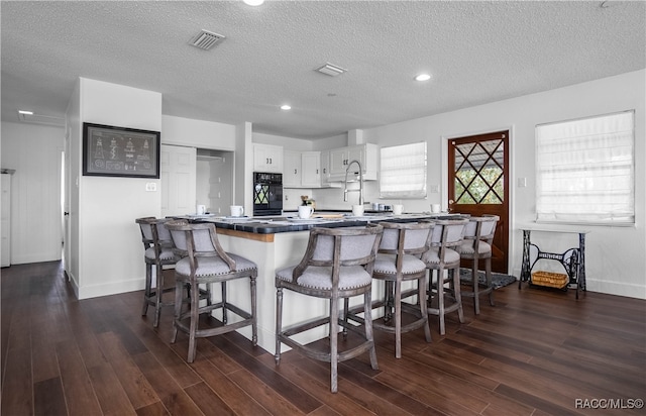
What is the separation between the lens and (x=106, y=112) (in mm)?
3818

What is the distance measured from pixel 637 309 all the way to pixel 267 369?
11.5 feet

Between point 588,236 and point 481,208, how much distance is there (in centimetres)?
132

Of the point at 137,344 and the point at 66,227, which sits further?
the point at 66,227

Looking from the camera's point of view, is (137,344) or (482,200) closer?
(137,344)

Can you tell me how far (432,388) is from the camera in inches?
72.8

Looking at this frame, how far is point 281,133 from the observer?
6910mm

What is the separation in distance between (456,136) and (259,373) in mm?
4482

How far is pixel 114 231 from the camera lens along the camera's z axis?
3.92m

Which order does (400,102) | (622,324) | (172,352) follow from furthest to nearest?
(400,102)
(622,324)
(172,352)

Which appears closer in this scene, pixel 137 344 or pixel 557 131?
pixel 137 344

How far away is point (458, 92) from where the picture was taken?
4.28 meters

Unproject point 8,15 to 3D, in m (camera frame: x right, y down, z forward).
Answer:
(-2.28, -1.39, 2.46)

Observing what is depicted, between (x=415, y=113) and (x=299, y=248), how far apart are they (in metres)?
3.73

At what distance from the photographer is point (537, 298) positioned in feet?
11.9

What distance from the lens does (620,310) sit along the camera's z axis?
3.20 metres

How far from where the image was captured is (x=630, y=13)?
98.7 inches

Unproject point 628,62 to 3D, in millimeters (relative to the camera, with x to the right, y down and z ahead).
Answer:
(3061, -1462, 3402)

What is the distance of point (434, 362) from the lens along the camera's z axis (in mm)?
2143

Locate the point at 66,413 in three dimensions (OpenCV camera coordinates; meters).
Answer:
(-1.24, 0.99, 1.64)

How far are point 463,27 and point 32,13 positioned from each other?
320 cm

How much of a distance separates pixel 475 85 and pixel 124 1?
3.60m

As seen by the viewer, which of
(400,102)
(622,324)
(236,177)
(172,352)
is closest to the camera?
(172,352)
